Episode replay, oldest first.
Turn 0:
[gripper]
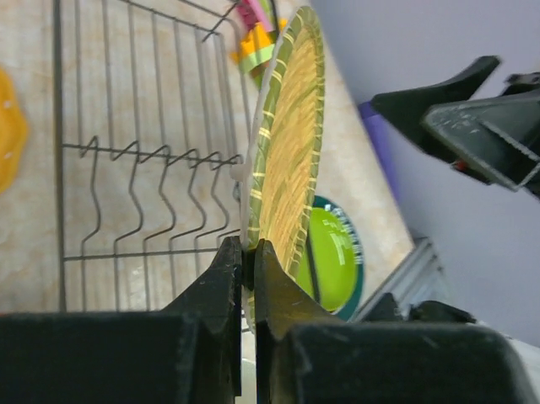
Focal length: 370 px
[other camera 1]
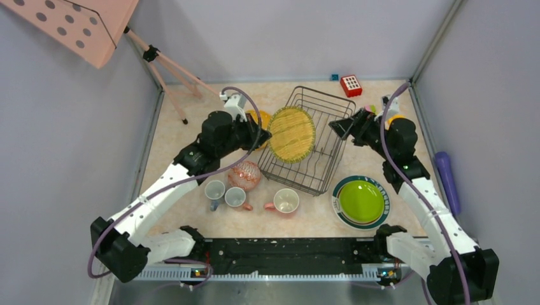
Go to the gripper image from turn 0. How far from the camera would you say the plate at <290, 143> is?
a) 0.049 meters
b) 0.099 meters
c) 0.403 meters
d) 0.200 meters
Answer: d)
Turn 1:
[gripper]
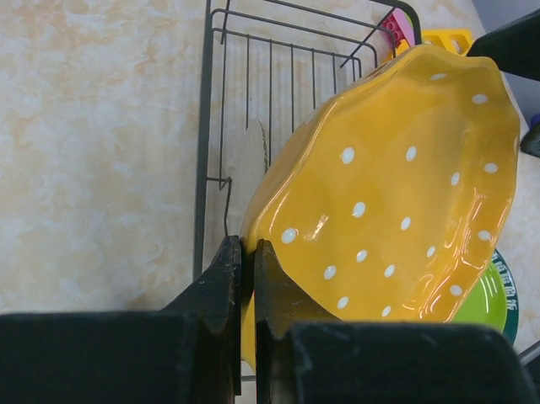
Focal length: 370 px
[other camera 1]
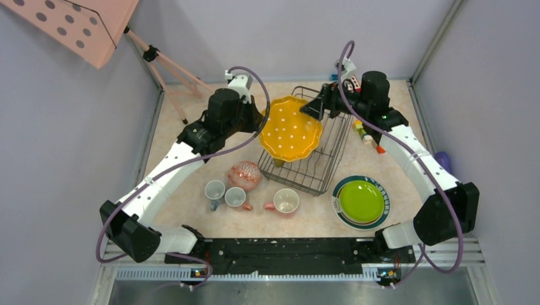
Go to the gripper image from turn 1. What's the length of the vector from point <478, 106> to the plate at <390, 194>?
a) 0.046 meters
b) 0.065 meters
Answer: b)
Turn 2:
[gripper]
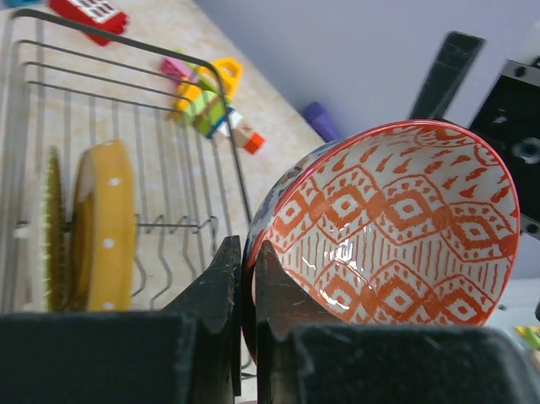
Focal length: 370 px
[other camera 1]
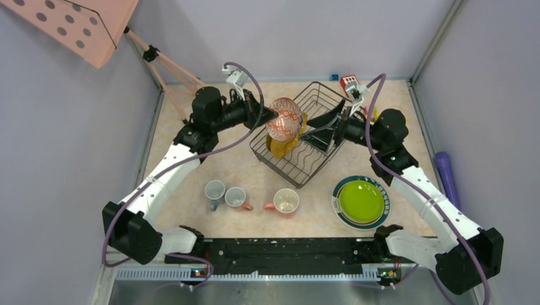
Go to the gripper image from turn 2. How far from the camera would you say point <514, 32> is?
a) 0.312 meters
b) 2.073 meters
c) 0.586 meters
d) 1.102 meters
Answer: c)
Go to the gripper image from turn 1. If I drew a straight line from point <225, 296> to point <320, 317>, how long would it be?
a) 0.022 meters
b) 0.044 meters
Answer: a)
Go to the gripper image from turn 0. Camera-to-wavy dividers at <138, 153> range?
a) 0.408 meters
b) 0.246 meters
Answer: a)
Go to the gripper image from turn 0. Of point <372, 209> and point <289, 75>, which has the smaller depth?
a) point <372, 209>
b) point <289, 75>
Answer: b)
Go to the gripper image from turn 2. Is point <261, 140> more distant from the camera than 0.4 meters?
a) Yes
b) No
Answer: a)
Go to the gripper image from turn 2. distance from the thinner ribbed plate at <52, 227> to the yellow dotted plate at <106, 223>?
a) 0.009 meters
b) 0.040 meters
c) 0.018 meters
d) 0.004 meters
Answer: b)
